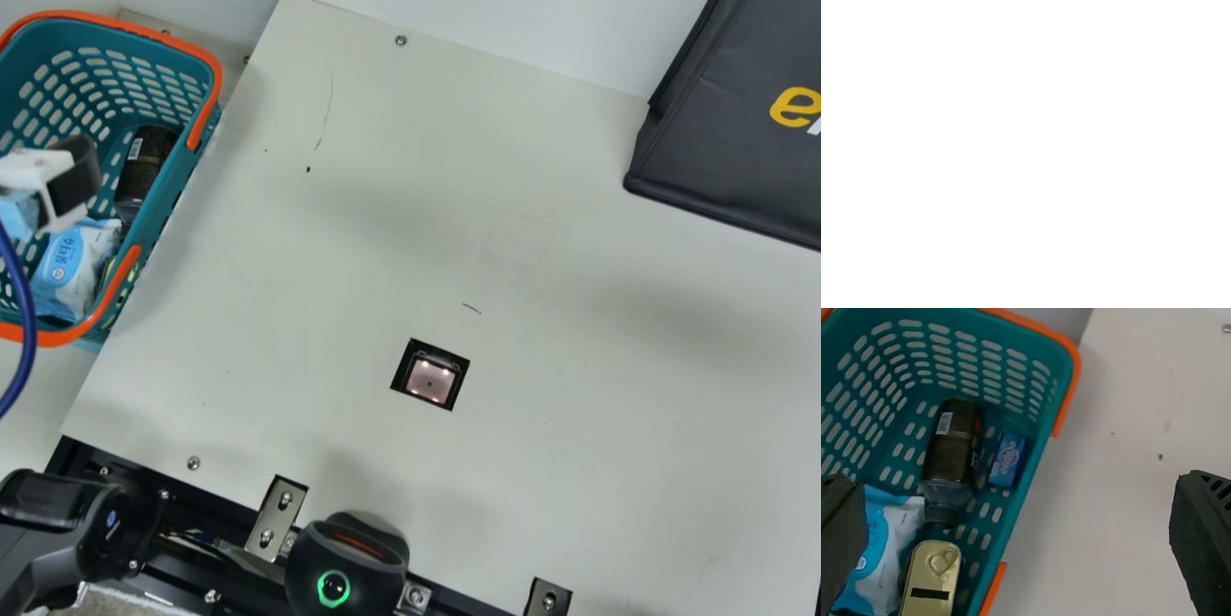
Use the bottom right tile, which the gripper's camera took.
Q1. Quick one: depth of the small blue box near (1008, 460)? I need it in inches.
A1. Approx. 22.4 inches.

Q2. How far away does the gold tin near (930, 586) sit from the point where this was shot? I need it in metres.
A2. Approx. 0.487 metres.

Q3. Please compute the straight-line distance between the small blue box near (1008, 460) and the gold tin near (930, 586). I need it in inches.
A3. Approx. 7.3 inches.

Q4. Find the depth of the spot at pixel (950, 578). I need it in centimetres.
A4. Approx. 49.0 centimetres.

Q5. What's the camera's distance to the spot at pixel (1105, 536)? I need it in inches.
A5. Approx. 16.6 inches.

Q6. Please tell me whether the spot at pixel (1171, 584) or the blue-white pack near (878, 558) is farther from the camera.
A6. The blue-white pack near (878, 558).

